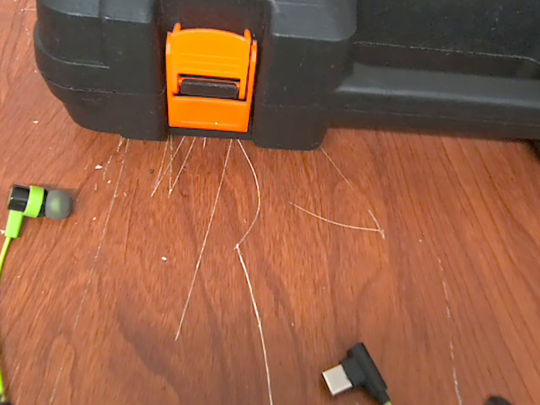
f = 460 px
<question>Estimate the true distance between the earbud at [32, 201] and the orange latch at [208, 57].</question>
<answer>Close to 87mm.</answer>
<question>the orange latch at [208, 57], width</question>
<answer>34mm or so.</answer>
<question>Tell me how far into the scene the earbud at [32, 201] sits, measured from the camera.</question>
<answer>Looks like 181mm.</answer>
